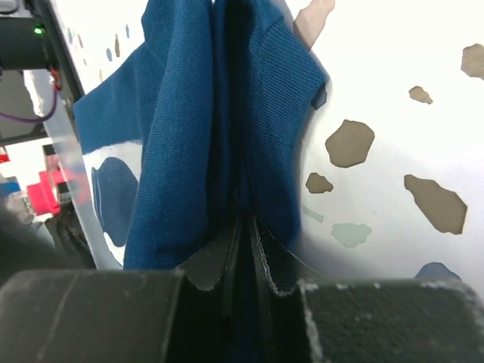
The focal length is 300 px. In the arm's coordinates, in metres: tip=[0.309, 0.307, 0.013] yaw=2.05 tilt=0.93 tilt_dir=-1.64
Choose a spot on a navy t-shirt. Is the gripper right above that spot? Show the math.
Navy t-shirt: pixel (189, 151)
Going straight down, the gripper lands at: (245, 221)
Offset right in the image ≈ 0.004 m
Offset up in the image ≈ 0.045 m
Image right, in the arm's axes = (cos(yaw), sin(yaw)) = (cos(2.05), sin(2.05)) = (-0.461, 0.887)
Image up, in the arm's axes = (-sin(yaw), cos(yaw)) = (-0.887, -0.461)
Move = offset right * image right + offset up * image up = 0.004 * (-0.461, 0.887) + 0.045 * (-0.887, -0.461) = (-0.042, -0.017) m
Target = tip + move = (0.309, 0.307) + (-0.042, -0.017) = (0.267, 0.290) m
Length of the move = sqrt((-0.042)^2 + (-0.017)^2) = 0.045 m
Lined up (within 0.02 m)? 0.045 >= 0.02, so no
